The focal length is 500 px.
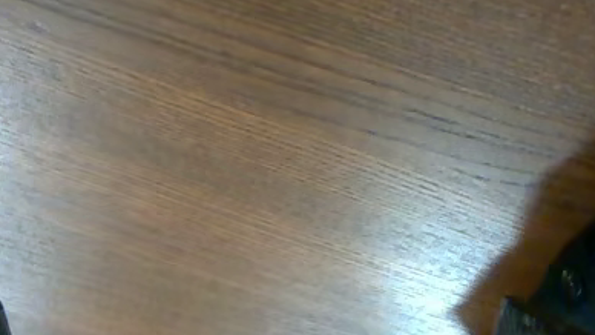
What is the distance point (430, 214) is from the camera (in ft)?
0.751

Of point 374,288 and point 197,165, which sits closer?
point 197,165

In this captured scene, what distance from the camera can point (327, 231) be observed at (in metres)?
0.236

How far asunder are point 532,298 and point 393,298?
0.063m

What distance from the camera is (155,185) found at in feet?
0.740

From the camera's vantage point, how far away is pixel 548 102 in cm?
20.1

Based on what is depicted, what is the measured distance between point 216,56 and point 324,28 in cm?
4.3

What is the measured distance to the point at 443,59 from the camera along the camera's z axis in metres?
0.192

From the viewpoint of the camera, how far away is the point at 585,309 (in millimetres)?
209

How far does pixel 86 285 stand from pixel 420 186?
17.9cm

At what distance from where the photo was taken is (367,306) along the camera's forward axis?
0.259 metres

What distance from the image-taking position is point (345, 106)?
0.203 metres

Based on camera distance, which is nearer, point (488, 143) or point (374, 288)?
point (488, 143)

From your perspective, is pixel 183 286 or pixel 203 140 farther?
pixel 183 286

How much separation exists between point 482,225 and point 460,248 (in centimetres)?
1.5

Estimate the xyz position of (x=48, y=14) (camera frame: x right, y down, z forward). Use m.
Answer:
(-0.098, -0.060, 0.186)

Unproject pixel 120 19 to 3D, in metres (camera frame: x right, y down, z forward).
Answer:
(-0.069, -0.058, 0.187)

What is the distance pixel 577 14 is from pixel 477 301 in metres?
0.141

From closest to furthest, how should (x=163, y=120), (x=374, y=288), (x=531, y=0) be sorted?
(x=531, y=0) < (x=163, y=120) < (x=374, y=288)

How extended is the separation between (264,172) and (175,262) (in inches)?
2.80

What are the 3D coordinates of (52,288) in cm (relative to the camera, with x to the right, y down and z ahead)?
(-13.3, 6.6, 26.2)

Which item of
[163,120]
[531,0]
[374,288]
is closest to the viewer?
[531,0]

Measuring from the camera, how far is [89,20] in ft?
0.614
